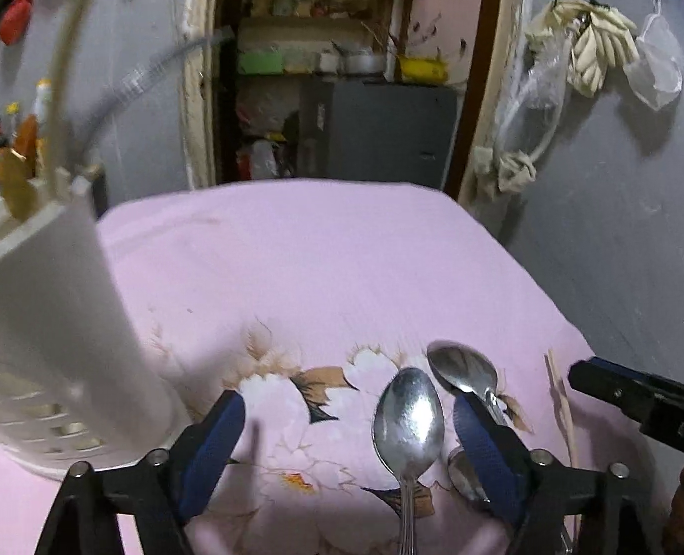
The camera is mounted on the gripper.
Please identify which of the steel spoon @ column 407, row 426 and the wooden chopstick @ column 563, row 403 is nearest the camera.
Between the wooden chopstick @ column 563, row 403 and the steel spoon @ column 407, row 426, the nearer to the camera turns out to be the steel spoon.

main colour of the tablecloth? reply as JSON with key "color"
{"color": "pink"}

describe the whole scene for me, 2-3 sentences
A table with a floral cloth has several metal spoons and a thin wooden stick on it, with a white slotted holder at the left. Black and blue gripper fingers reach in from the bottom of the view. Behind the table, a doorway opens onto a cluttered area with shelves, and gloves and plastic bags hang on the grey wall to the right.

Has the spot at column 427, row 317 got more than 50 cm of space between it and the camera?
no

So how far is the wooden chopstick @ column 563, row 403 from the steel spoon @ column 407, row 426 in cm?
The actual distance between the wooden chopstick @ column 563, row 403 and the steel spoon @ column 407, row 426 is close to 12.0 cm.

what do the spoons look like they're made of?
They look like shiny metal, probably stainless steel.

